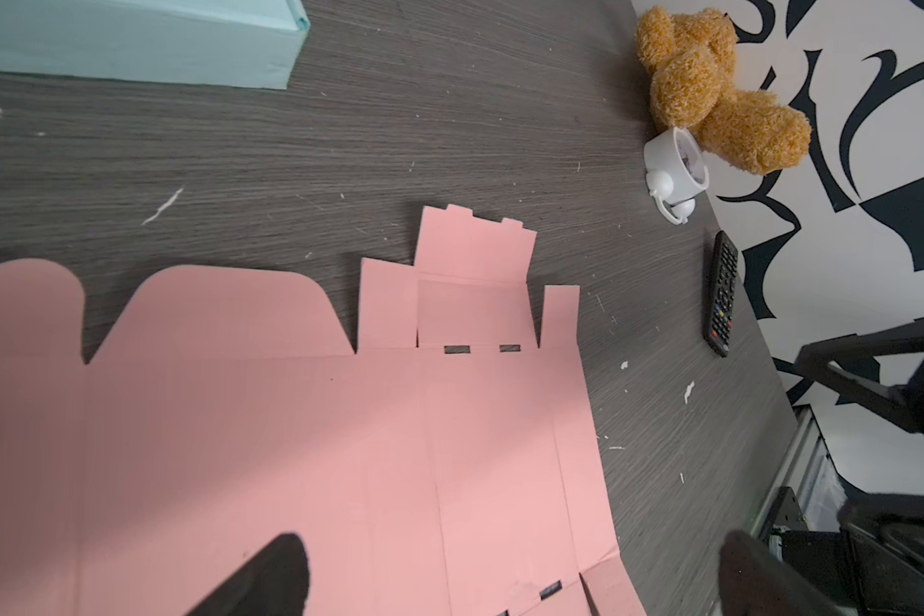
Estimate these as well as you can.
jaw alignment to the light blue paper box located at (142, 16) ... 14.5 cm left and 11.1 cm up
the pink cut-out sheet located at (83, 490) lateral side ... Left
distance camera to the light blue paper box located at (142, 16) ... 17.2 cm
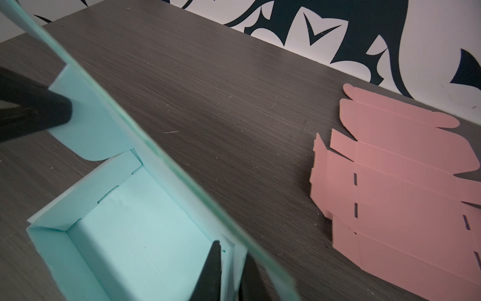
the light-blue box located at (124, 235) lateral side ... Left
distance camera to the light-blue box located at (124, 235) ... 18.7 cm
